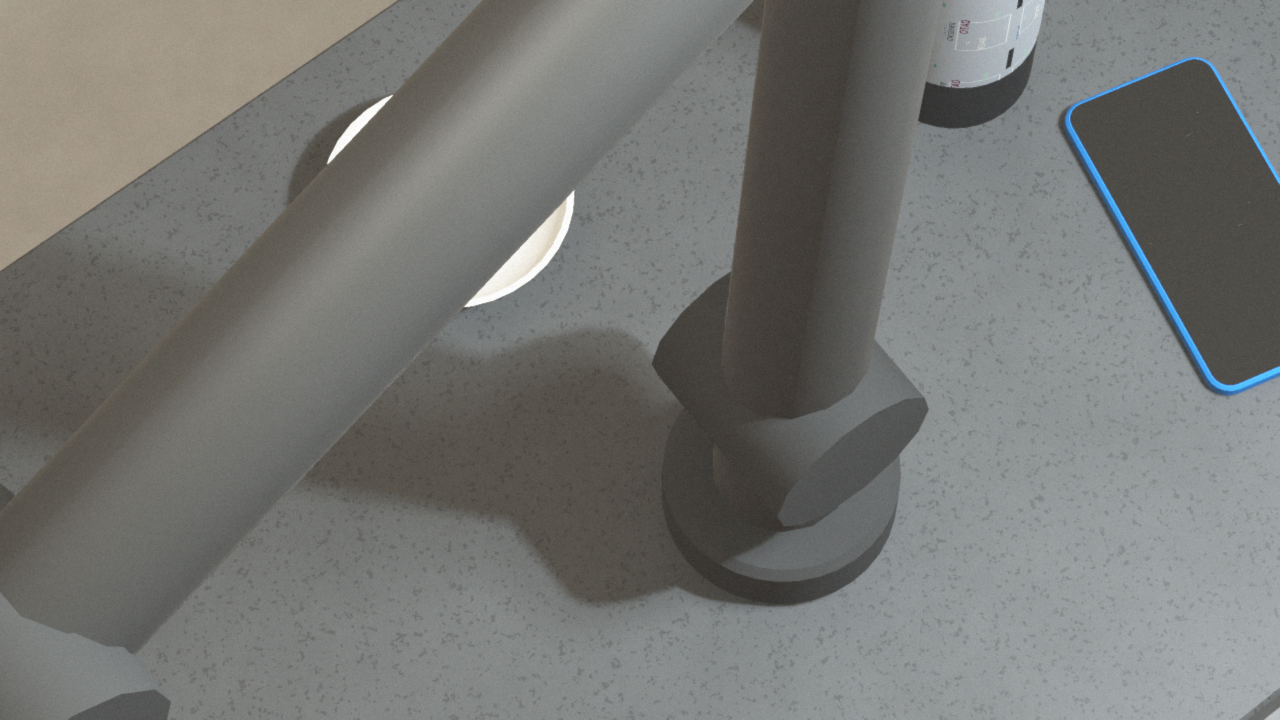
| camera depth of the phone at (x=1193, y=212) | 1.88 meters |
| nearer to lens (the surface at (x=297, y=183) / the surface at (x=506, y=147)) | The surface at (x=506, y=147) |
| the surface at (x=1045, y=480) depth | 1.84 meters |
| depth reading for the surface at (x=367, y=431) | 1.84 meters |
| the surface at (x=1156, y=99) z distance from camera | 1.91 meters |
